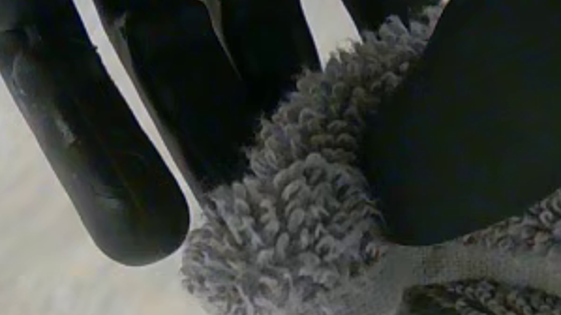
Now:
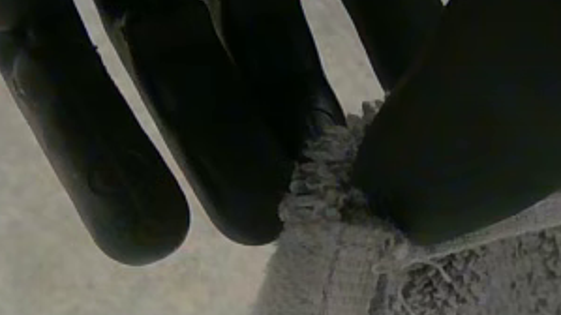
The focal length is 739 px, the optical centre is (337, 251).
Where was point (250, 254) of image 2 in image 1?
hidden
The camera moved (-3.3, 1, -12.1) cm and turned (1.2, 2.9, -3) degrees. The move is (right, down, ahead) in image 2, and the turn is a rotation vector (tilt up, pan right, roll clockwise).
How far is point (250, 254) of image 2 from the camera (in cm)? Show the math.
Same point in image 1: hidden, so can't triangulate
Estimated depth: about 75.3 cm
